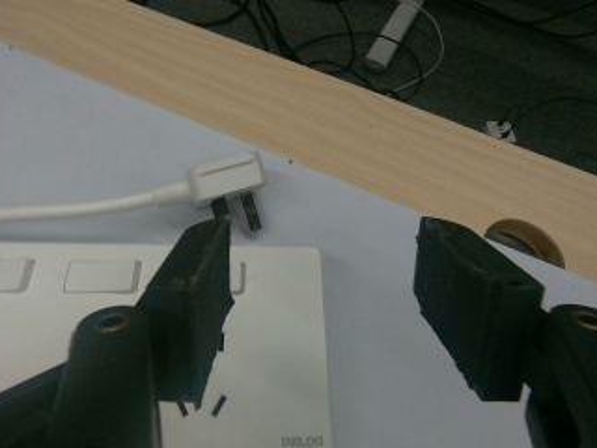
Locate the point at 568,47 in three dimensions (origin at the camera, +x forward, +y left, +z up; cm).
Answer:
(136.8, -89.8, 58.8)

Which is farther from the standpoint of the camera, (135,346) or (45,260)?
(45,260)

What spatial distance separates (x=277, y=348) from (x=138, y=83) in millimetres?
219

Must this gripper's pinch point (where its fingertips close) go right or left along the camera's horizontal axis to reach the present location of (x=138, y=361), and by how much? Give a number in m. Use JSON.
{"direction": "left", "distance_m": 0.029}

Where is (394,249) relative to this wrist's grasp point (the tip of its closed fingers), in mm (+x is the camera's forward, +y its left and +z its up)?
(100, -44, -7)

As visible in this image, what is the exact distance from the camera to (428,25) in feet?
4.475

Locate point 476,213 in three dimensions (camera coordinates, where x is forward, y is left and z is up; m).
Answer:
(0.256, -0.111, 0.006)

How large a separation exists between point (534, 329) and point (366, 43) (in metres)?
1.378

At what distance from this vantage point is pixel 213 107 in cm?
27.8

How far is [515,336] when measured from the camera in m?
0.072

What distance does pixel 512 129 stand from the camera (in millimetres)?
1168

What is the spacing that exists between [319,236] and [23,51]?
0.261m

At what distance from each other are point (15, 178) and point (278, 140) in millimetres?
154

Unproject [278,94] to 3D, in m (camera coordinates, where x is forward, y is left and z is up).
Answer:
(0.289, 0.014, 0.093)

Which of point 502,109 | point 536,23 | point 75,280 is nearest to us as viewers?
point 75,280

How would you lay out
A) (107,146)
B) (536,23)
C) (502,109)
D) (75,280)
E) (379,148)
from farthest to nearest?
1. (536,23)
2. (502,109)
3. (379,148)
4. (107,146)
5. (75,280)

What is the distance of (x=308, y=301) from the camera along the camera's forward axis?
17.0 centimetres

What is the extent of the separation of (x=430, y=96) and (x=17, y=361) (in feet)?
4.077

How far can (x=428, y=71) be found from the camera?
49.43 inches

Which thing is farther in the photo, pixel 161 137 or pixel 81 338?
pixel 161 137

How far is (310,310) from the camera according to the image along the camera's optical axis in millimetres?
168

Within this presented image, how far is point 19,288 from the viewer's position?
6.26 inches

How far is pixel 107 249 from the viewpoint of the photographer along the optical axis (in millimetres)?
172

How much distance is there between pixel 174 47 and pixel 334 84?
0.407 ft

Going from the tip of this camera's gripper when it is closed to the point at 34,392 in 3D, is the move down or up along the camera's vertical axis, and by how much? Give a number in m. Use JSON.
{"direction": "down", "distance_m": 0.019}

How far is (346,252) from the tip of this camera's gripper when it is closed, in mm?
99

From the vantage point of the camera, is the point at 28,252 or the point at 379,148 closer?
the point at 28,252
